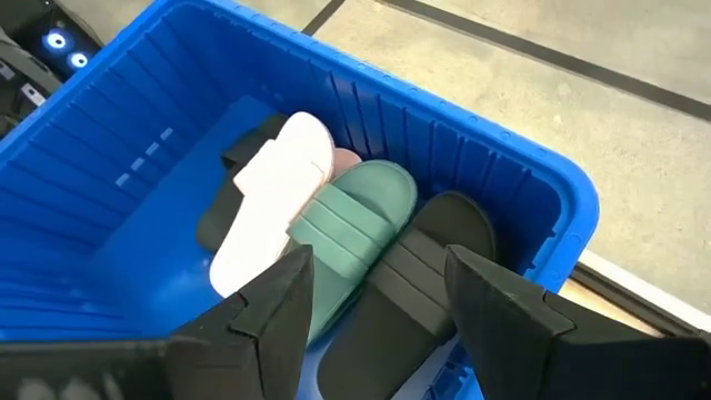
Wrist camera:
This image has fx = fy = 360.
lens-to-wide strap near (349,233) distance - 0.372 meters
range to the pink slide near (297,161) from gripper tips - 0.335 meters
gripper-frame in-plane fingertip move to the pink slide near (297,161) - 0.079 meters to the left, 0.055 meters down
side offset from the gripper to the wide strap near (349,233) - 0.016 meters to the left
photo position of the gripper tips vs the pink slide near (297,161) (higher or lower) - lower
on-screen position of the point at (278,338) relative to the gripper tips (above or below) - below
